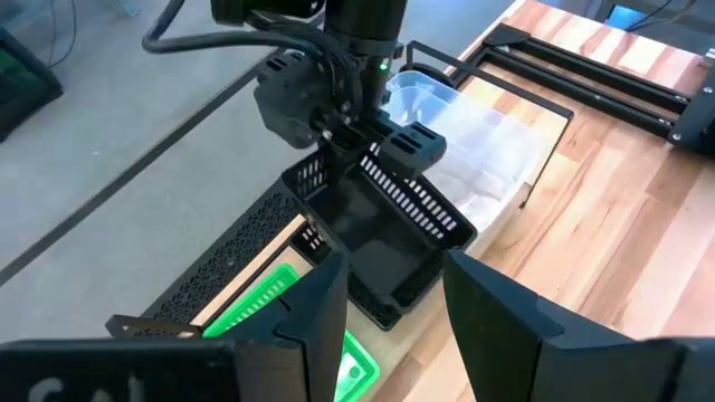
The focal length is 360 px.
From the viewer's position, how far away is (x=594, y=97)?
0.560 m

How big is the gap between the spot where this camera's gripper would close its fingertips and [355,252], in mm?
240

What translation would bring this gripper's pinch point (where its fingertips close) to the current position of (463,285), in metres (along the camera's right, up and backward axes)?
(0.015, -0.001, 0.021)

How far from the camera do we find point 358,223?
0.359 m

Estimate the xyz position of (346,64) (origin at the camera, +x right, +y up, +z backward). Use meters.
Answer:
(-0.010, 0.097, -0.250)

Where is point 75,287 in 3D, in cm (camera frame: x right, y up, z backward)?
(-120.7, -35.0, -151.1)

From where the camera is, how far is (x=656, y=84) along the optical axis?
1.805ft

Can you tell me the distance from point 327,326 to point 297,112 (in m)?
0.197

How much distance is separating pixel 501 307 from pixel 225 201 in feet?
5.461

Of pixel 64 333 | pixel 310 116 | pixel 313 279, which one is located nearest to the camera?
pixel 313 279

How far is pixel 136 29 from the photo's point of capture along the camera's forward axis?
234.5 centimetres

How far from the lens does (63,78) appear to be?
2.205 meters

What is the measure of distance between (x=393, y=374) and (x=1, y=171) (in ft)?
8.080

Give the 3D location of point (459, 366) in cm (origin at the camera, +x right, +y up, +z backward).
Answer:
(11.5, -18.9, -42.0)

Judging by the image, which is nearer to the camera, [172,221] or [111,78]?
[172,221]

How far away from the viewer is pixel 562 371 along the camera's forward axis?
0.052m

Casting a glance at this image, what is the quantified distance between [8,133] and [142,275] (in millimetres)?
1374

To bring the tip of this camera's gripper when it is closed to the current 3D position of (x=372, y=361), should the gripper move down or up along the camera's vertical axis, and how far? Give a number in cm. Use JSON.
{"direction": "down", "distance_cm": 12.7}

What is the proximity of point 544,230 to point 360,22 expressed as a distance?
1.247 feet

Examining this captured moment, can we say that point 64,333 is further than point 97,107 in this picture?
No

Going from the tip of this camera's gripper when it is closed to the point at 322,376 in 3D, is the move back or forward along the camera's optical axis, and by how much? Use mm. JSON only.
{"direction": "back", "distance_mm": 37}

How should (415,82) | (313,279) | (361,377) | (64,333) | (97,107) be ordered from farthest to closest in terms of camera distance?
(97,107) > (64,333) > (415,82) > (361,377) > (313,279)

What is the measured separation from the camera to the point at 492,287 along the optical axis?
3.11 inches

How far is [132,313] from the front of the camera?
4.658 feet

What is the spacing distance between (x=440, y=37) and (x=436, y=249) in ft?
6.132

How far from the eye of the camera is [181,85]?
202.6 centimetres

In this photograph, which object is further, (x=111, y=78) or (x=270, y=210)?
(x=111, y=78)
